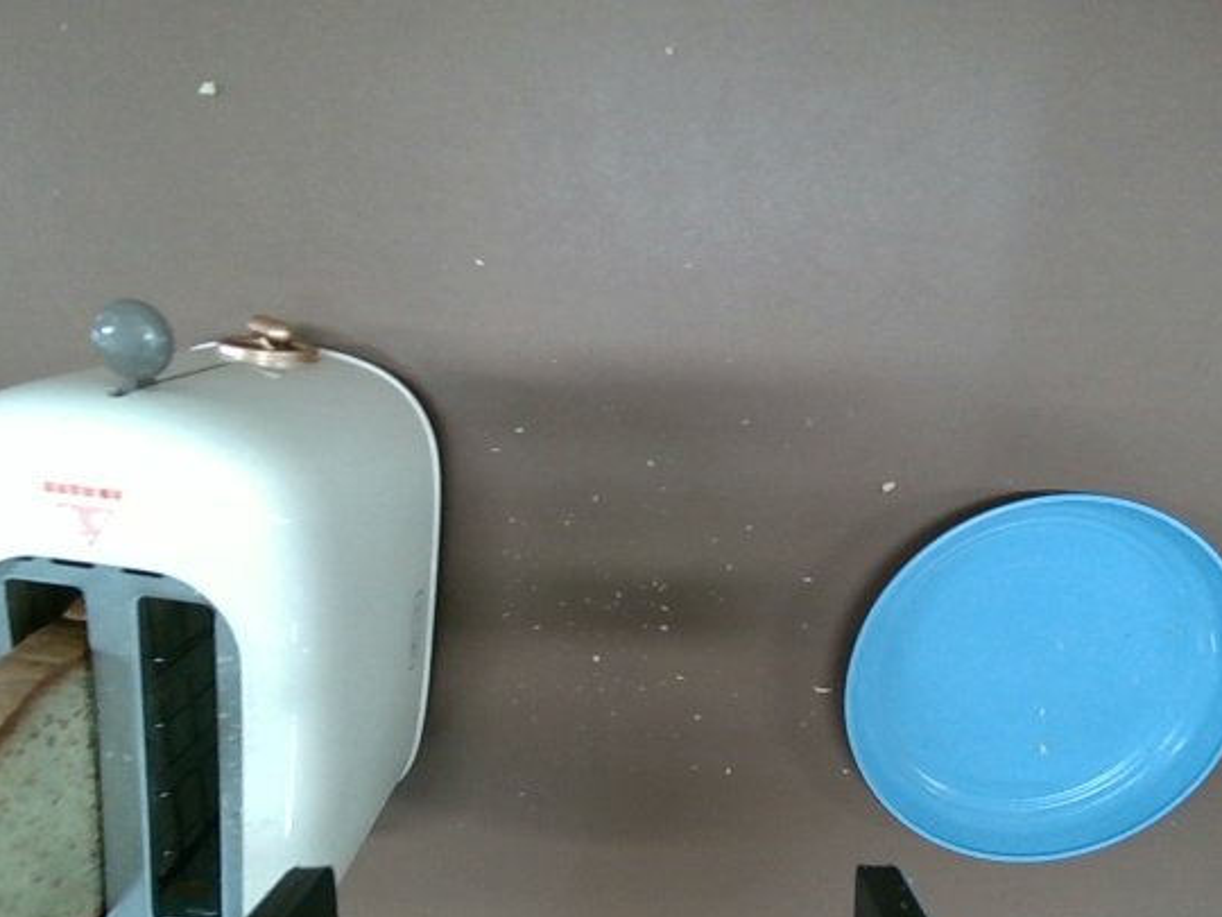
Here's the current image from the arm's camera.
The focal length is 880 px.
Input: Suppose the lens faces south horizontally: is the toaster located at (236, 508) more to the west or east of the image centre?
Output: east
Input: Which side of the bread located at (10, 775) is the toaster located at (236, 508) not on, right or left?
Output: left
